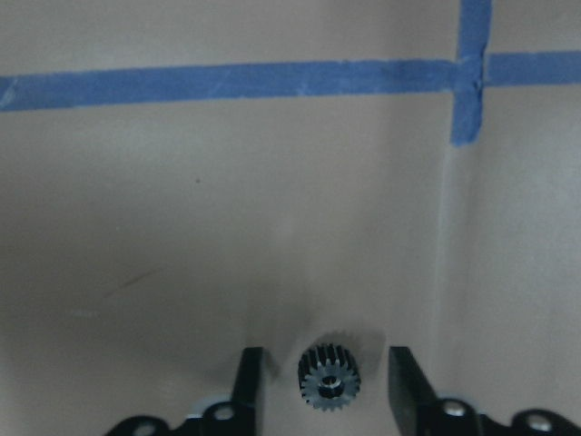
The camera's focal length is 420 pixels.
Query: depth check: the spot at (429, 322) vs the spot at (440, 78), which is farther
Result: the spot at (429, 322)
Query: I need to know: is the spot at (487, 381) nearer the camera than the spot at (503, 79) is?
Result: nope
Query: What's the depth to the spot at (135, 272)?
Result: approx. 5.6 in
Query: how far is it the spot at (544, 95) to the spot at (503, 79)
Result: approx. 0.6 in
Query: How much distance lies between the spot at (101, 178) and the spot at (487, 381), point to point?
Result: approx. 6.3 in
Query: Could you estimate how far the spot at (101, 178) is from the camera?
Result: approx. 5.2 in
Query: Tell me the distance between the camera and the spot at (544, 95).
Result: approx. 5.3 in
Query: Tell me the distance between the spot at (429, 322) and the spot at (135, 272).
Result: approx. 4.2 in
